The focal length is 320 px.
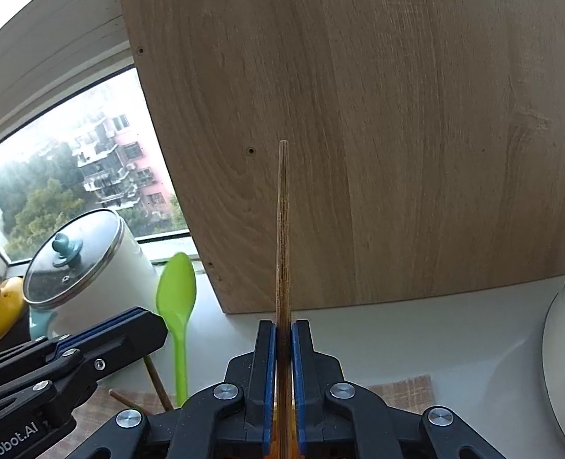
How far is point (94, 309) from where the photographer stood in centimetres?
29.5

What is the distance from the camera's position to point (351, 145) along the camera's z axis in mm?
270

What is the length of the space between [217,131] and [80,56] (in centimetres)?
19.4

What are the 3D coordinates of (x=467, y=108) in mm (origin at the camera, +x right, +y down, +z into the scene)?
(166, -113, 235)

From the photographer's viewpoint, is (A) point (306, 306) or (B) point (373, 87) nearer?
(B) point (373, 87)

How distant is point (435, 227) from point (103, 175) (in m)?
0.48

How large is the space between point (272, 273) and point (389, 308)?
0.15 meters

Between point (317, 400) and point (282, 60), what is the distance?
24.6 centimetres

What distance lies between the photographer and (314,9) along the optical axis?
0.21m

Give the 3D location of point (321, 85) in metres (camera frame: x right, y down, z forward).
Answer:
(0.032, -0.121, 0.244)

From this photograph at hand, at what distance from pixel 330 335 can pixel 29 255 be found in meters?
0.71

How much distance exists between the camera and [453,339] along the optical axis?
1.001 feet

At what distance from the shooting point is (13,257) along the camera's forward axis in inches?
23.10

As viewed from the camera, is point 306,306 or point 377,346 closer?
point 377,346

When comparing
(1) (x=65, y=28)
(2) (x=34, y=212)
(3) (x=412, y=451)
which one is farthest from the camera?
(2) (x=34, y=212)

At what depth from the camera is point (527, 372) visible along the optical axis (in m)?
0.24

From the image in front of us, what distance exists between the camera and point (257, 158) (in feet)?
0.93

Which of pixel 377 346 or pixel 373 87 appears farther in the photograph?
pixel 377 346

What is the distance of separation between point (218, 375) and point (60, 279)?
0.710 feet

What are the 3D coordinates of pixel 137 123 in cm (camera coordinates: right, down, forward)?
(-20.2, -15.0, 38.9)

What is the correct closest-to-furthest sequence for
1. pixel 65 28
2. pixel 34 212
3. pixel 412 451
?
pixel 412 451, pixel 65 28, pixel 34 212

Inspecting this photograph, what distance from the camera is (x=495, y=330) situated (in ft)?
0.97

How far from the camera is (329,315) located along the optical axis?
0.37 m
